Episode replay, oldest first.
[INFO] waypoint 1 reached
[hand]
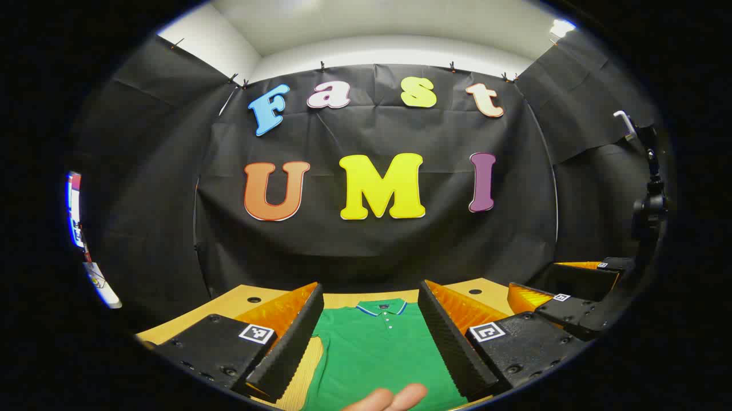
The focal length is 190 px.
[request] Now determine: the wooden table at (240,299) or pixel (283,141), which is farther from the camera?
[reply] Pixel (283,141).
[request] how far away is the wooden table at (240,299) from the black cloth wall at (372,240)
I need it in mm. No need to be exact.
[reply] 564 mm.
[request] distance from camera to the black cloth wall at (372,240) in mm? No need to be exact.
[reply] 654 mm.
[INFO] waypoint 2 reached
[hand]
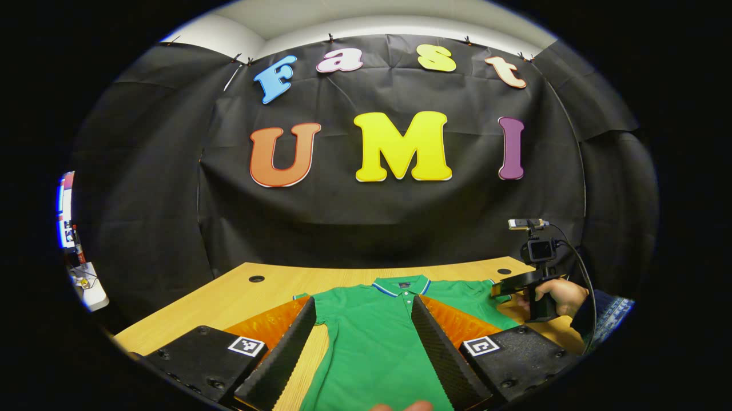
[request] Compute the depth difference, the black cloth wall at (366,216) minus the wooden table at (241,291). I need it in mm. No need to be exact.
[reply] 215 mm.
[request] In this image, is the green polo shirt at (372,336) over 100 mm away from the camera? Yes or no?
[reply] Yes.
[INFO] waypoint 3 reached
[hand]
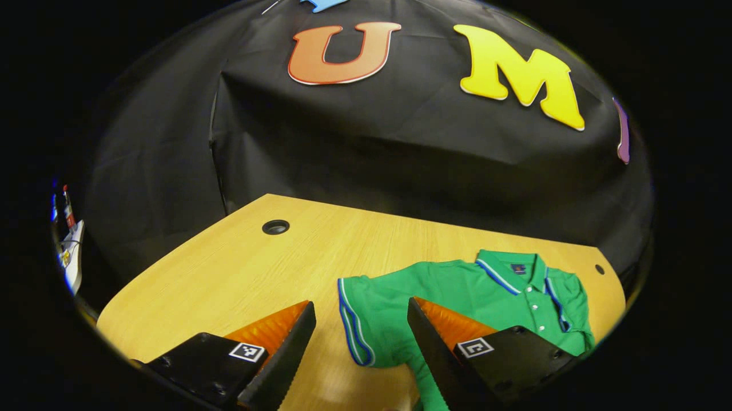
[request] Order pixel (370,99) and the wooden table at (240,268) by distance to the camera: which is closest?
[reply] The wooden table at (240,268).
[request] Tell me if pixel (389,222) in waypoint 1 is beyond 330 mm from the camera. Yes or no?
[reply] Yes.
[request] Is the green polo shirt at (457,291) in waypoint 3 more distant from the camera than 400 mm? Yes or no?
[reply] No.
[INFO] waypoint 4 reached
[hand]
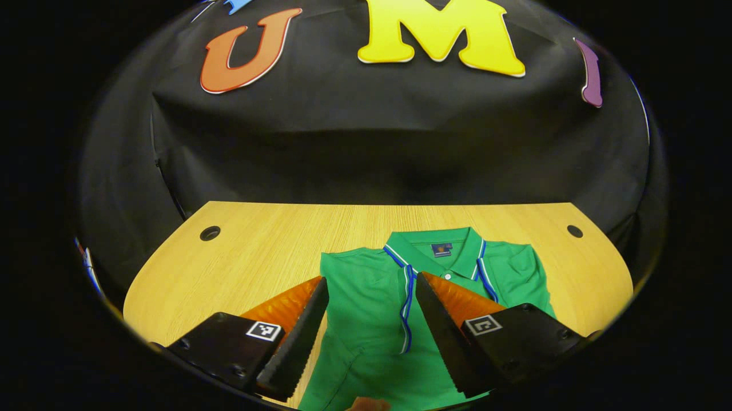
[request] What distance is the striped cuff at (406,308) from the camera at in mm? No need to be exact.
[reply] 166 mm.
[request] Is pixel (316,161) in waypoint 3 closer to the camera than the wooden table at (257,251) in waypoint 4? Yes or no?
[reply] No.
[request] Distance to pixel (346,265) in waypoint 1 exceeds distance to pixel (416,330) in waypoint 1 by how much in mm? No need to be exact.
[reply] 303 mm.
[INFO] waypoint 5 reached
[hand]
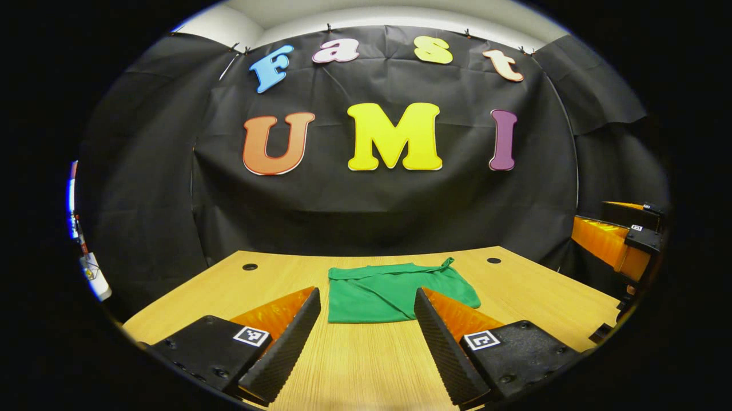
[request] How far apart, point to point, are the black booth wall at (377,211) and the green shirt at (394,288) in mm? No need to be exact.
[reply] 293 mm.
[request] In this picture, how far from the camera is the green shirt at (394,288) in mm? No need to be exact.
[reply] 396 mm.
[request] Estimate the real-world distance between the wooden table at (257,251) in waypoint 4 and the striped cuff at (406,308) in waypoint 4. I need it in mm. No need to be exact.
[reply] 239 mm.
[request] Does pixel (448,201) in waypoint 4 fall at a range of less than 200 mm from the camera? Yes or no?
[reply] No.
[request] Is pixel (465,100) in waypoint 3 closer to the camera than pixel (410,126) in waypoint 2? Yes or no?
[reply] Yes.
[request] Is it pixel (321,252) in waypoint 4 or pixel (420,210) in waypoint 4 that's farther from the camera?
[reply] Pixel (420,210) in waypoint 4.
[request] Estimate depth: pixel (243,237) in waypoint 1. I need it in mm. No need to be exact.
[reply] 652 mm.
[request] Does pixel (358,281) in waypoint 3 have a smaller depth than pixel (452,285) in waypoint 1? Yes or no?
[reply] Yes.
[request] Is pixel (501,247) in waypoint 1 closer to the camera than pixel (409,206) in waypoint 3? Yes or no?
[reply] No.
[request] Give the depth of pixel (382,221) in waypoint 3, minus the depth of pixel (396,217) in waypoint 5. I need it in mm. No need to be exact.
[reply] -255 mm.
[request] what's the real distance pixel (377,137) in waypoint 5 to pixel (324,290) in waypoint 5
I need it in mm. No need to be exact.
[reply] 532 mm.
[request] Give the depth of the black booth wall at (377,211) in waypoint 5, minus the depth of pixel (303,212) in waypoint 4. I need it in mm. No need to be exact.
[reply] 247 mm.
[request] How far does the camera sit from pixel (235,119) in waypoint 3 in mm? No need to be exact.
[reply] 399 mm.
